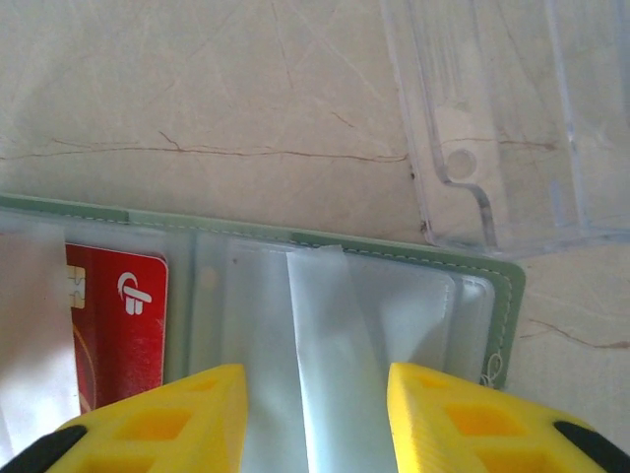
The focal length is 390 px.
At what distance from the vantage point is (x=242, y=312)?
101mm

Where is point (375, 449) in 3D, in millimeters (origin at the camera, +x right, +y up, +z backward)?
(17, -55, -100)

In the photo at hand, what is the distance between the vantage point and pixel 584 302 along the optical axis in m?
0.098

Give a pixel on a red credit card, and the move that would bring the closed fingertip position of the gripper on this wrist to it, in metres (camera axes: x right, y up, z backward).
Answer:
(123, 325), offset (-0.050, 0.012, -0.008)

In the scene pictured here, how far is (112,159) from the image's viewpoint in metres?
0.107

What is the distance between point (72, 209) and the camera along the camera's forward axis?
10.9 centimetres

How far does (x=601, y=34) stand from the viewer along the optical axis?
0.091 metres

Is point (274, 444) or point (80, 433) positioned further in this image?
point (274, 444)

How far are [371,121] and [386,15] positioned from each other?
26 mm

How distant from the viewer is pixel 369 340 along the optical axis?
98 millimetres

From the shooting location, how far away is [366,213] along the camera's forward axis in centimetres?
10.2

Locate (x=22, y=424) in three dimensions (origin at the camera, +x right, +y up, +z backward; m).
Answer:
(-0.079, -0.051, -0.105)

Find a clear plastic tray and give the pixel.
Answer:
[512,118]

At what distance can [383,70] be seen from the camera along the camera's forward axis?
0.319ft

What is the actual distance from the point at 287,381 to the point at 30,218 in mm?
82

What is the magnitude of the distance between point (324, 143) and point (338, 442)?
79 millimetres
